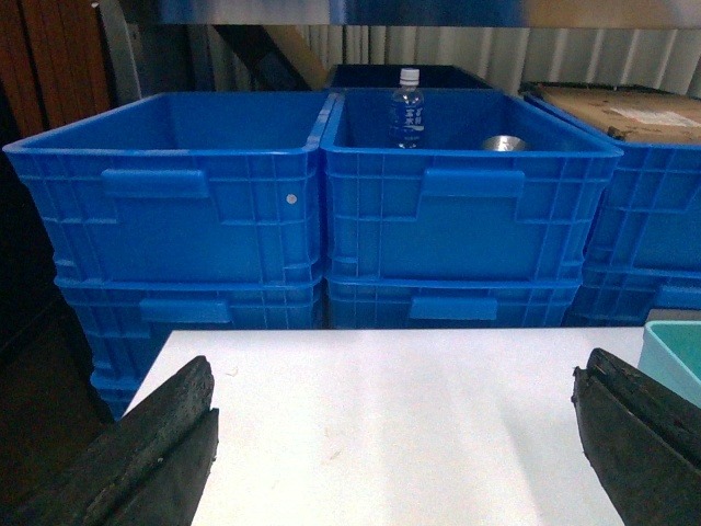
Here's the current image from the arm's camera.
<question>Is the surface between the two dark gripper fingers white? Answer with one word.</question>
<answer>Yes</answer>
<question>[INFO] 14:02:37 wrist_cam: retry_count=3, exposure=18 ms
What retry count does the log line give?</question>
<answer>3</answer>
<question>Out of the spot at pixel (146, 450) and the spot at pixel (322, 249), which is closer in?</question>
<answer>The spot at pixel (146, 450)</answer>
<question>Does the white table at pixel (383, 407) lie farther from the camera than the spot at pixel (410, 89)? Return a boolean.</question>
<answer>False</answer>
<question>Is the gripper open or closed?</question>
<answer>The gripper is open.</answer>
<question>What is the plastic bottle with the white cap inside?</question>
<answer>a blue crate</answer>
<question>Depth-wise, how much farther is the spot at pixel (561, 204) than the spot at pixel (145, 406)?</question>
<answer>38.7 cm</answer>
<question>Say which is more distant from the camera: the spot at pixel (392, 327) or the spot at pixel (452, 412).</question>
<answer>The spot at pixel (392, 327)</answer>
